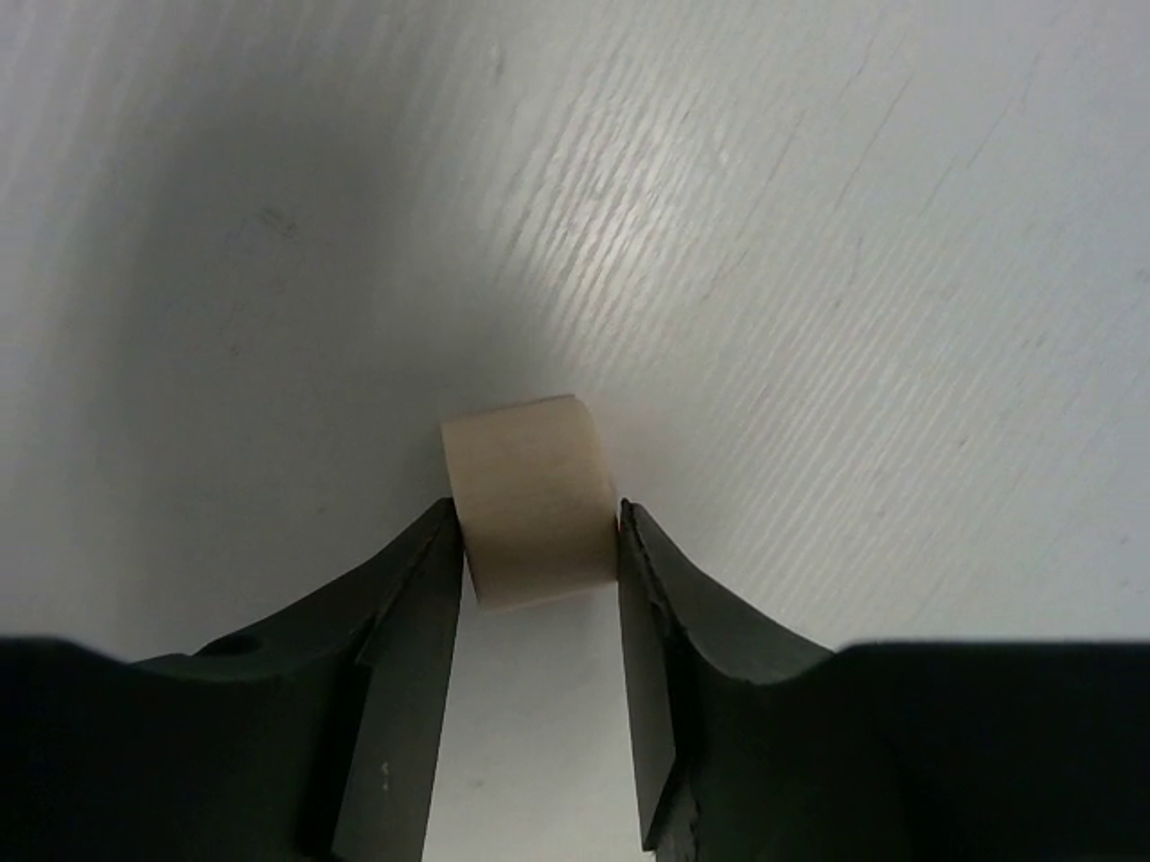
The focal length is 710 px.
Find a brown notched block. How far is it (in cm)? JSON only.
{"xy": [532, 489], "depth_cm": 13.1}
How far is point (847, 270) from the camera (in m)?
0.151
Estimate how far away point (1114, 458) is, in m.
0.179
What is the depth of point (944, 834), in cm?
2.9
